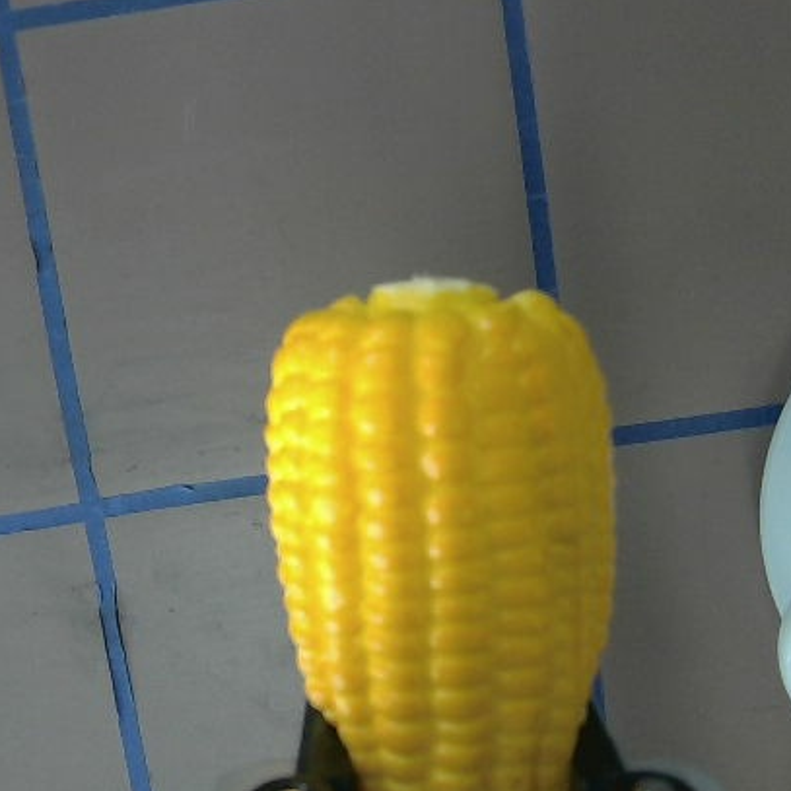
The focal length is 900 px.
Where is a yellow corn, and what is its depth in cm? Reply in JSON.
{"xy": [438, 432], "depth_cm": 11.5}
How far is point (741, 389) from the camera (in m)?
0.441
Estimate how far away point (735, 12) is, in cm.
42.1
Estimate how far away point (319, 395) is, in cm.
12.0
